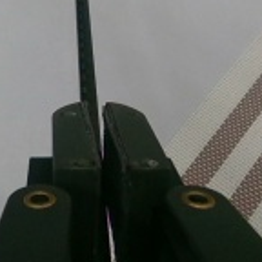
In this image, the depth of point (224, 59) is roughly 22.2 cm.
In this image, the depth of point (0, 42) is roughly 22.0 cm.
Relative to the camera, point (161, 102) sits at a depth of 20.9 cm.
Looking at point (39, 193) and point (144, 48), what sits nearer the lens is point (39, 193).
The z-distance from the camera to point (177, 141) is 20.1 cm.
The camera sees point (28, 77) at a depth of 21.2 cm.
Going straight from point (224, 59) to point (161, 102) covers 4.4 cm.
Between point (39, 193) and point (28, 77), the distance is 15.2 cm.
